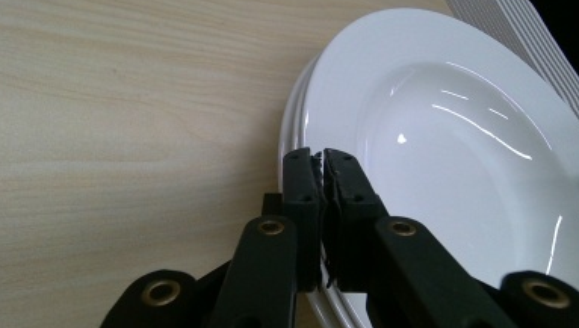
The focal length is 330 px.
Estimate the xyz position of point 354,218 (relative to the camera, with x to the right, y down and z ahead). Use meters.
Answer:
(0.015, 0.013, 0.077)

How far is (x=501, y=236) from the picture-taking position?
0.197m

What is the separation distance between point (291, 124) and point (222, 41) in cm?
9.2

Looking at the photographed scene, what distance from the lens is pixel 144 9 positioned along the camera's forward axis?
0.554ft

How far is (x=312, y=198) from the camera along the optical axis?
0.081 metres

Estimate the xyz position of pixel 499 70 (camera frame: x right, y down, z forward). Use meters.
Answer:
(0.136, -0.061, 0.210)

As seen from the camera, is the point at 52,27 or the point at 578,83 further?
the point at 578,83

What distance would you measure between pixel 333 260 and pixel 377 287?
1.5 cm

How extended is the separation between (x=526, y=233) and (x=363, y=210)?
0.593 ft

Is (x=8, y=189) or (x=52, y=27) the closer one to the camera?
(x=8, y=189)

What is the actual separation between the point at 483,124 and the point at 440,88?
0.134 ft

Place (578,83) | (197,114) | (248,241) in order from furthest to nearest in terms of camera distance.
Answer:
1. (578,83)
2. (197,114)
3. (248,241)

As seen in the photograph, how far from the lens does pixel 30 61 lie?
0.434 feet

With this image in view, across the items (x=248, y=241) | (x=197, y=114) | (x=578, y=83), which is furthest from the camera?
(x=578, y=83)

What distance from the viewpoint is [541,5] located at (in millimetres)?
583

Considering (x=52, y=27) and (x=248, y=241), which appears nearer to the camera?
(x=248, y=241)

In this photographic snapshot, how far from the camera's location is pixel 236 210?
14.9cm

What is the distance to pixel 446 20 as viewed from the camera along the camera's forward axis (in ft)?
0.661

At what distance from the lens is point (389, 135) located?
18.5 centimetres

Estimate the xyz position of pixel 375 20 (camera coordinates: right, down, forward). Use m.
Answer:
(0.046, -0.077, 0.175)

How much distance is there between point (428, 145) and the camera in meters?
0.198

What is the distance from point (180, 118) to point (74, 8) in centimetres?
7.0

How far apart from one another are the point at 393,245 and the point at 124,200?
0.347 ft
